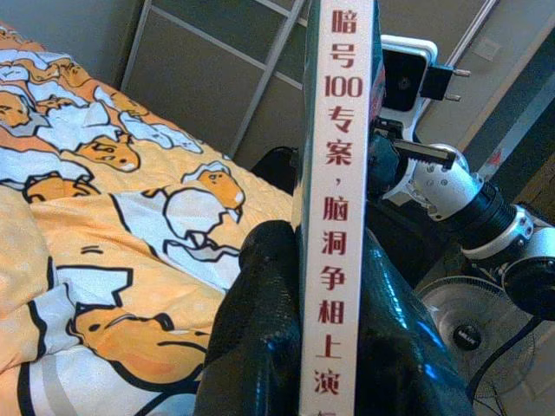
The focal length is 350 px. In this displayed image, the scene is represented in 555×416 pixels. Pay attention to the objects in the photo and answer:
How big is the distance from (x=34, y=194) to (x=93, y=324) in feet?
0.79

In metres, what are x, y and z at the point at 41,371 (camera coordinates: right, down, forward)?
(-0.158, 0.106, 0.235)

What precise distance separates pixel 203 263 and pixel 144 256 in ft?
0.29

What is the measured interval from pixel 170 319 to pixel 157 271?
3.04 inches

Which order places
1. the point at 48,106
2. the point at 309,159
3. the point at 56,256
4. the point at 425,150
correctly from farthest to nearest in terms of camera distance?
the point at 48,106 > the point at 56,256 > the point at 425,150 > the point at 309,159

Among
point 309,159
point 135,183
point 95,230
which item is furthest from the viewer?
point 135,183

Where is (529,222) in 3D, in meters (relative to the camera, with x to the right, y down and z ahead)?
(0.217, 0.009, 0.306)

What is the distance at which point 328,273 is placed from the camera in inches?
2.38

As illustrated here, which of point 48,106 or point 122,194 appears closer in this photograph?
point 122,194

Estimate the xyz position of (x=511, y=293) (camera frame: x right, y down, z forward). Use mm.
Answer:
(202, 71, 309)

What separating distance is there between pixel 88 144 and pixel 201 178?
21.9 centimetres

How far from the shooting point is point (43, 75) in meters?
0.80

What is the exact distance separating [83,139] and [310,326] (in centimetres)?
72.5

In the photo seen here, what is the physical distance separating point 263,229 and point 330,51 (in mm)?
42

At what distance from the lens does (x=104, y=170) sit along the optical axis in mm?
590

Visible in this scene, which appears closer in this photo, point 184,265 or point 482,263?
point 482,263

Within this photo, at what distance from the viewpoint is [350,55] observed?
0.209 ft

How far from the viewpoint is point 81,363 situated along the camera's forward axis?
24.9cm

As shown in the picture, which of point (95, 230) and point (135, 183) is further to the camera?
point (135, 183)

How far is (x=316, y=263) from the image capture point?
0.06m

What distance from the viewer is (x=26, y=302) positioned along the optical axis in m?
0.28

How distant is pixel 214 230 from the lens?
22.22 inches

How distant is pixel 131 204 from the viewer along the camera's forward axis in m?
0.51
